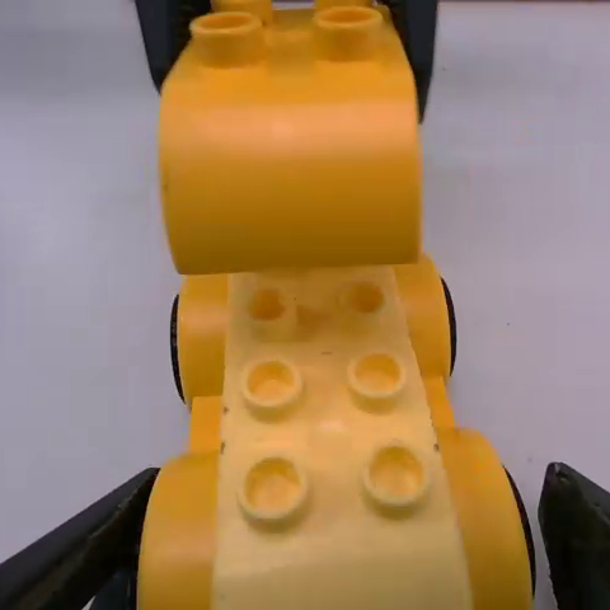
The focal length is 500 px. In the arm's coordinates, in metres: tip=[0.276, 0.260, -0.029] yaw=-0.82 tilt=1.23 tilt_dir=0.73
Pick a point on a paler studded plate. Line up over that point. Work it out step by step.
Paler studded plate: at (333, 548)
Spot straight below the gripper: (357, 493)
Gap right in the image: about -0.004 m
Gap up in the image: about -0.021 m
Image right, in the arm's axes = (cos(yaw), sin(yaw)) = (cos(-0.82), sin(-0.82)) = (0.682, -0.731)
Image up, in the arm's axes = (-sin(yaw), cos(yaw)) = (0.731, 0.682)
Move = gap right * image right + gap up * image up = -0.004 * (0.682, -0.731) + (-0.021) * (0.731, 0.682) = (-0.018, -0.011) m
New position = tip + move = (0.276, 0.260) + (-0.018, -0.011) = (0.258, 0.249) m
Length of the move = sqrt((-0.018)^2 + (-0.011)^2) = 0.021 m
Lined up before the move (within 0.02 m)? 0.021 >= 0.02, so no
